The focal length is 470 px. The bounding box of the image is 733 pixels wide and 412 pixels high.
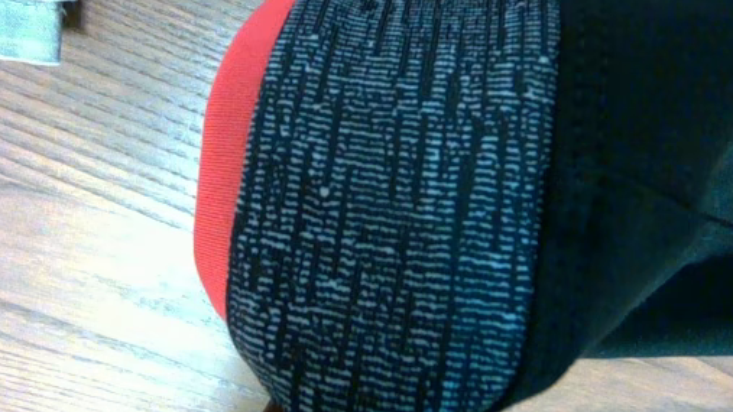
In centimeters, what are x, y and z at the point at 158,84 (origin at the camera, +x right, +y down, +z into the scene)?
(-7.1, -4.1, 15.6)

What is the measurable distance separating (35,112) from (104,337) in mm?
106

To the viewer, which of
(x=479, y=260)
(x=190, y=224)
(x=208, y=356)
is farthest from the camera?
(x=208, y=356)

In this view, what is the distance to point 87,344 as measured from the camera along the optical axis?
8.43 inches

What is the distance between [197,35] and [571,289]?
135 mm

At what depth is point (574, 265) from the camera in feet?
0.211

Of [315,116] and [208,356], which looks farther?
[208,356]

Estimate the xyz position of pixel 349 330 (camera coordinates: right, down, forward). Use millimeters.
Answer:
(-2, 16, 62)

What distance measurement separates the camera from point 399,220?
6.2 centimetres

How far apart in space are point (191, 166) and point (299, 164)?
4.69 inches

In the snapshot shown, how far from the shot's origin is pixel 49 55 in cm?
13.6

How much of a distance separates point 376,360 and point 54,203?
17.2 cm

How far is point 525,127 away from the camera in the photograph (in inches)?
2.50

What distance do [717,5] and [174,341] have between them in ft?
0.766

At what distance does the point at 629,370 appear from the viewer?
0.213 metres

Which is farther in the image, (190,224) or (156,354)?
(156,354)

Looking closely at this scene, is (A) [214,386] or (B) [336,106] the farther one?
(A) [214,386]

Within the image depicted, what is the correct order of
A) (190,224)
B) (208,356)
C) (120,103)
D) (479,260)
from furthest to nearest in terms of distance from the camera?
(208,356) > (190,224) > (120,103) > (479,260)

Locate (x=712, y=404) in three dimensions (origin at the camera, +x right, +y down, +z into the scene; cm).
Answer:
(16.1, 9.2, 22.2)

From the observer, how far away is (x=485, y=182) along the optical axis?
0.062m

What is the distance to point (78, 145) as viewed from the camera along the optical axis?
16.7cm

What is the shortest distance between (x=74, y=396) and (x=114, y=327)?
0.057 m

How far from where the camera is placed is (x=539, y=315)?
62 millimetres
